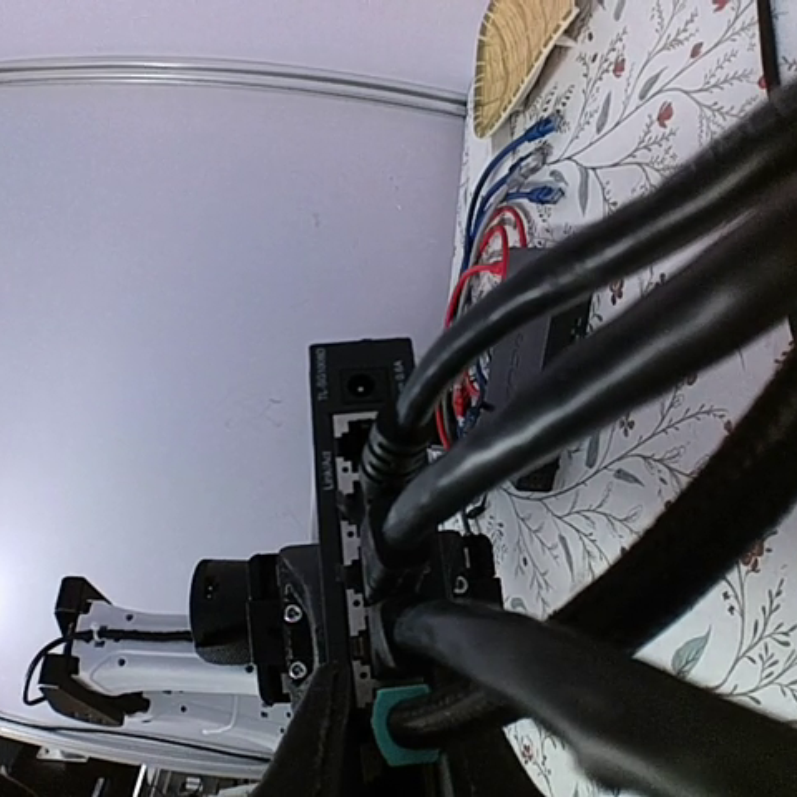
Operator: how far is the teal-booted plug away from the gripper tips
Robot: approx. 2.7 centimeters
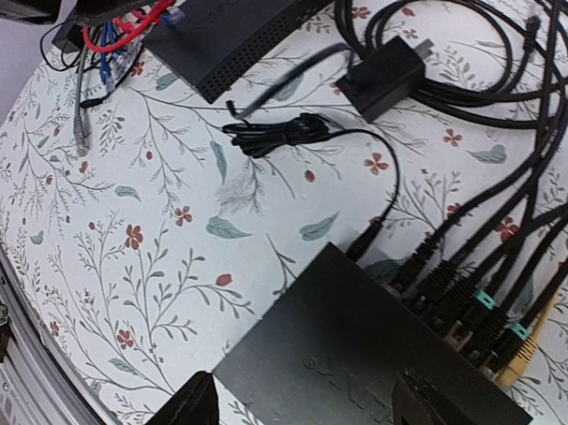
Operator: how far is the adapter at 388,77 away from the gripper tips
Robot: approx. 15.4 centimeters
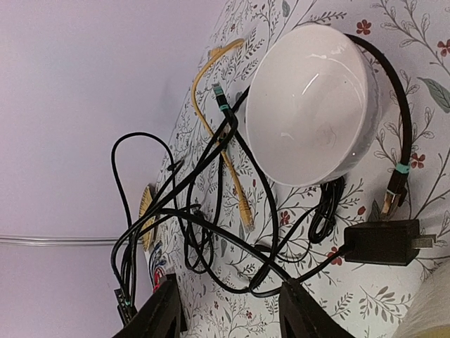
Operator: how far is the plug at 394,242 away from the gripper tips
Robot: approx. 10.6 centimeters
